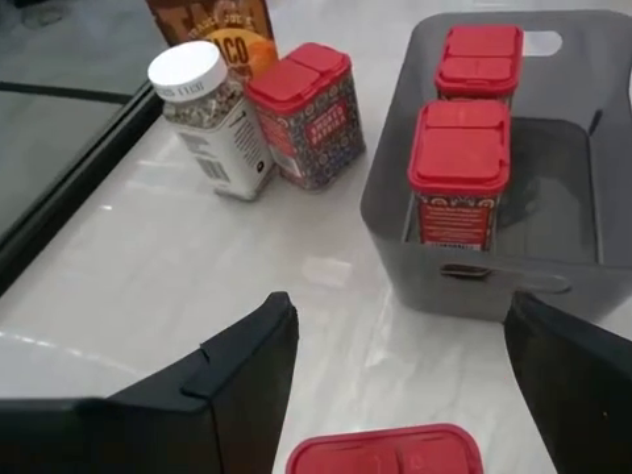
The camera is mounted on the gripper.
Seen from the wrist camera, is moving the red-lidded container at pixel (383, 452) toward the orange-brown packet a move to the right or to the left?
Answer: Left.
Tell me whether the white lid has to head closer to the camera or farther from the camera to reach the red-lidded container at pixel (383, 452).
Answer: Closer.
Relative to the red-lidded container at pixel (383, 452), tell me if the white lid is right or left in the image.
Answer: Left.
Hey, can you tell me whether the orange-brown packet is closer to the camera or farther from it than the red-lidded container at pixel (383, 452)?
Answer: Farther.
